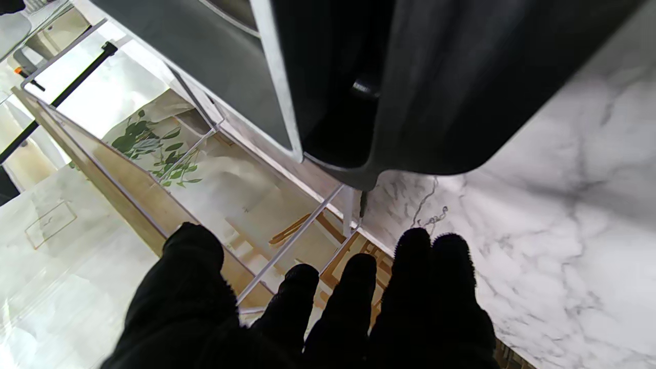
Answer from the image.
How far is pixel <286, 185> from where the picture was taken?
Estimated at 34.1 inches.
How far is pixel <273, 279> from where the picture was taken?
Estimated at 29.4 inches.
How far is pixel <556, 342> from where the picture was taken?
Estimated at 11.6 inches.
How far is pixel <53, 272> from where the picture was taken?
Estimated at 28.4 inches.
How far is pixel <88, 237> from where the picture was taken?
Estimated at 30.0 inches.
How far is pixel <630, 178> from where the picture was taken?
Estimated at 4.5 inches.
